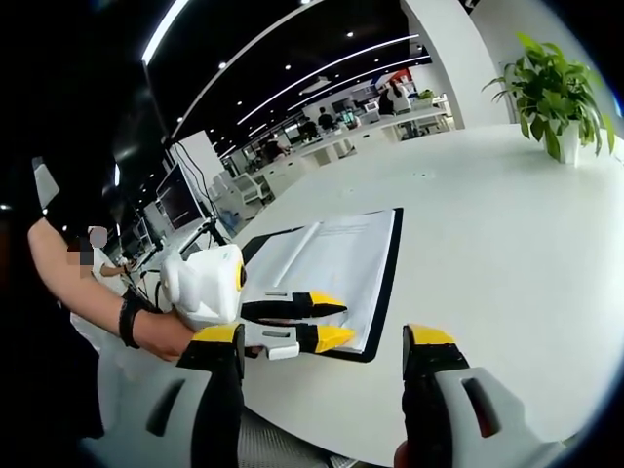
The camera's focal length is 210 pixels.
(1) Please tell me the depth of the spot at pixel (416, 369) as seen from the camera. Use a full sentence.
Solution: The spot at pixel (416, 369) sits 60 millimetres from the camera.
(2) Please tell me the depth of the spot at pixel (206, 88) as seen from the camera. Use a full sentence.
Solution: The spot at pixel (206, 88) sits 2385 millimetres from the camera.
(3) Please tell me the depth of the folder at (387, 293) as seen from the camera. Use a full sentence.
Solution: The folder at (387, 293) sits 248 millimetres from the camera.
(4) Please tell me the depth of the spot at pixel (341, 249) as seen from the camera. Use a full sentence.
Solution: The spot at pixel (341, 249) sits 364 millimetres from the camera.
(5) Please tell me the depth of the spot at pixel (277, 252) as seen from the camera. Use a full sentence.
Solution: The spot at pixel (277, 252) sits 485 millimetres from the camera.
